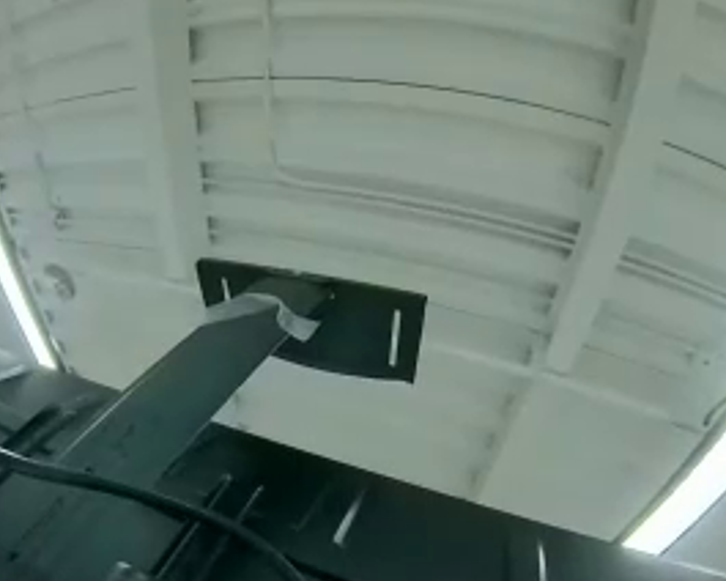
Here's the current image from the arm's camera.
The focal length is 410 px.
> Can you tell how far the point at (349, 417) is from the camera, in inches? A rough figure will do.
About 78in from the camera.
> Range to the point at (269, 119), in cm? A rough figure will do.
147cm, roughly.
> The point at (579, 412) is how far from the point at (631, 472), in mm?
It comes to 416mm.
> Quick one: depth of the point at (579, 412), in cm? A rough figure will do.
Roughly 146cm.
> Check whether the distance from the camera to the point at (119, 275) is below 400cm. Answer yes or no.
Yes.
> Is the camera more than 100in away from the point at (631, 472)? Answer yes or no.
No.
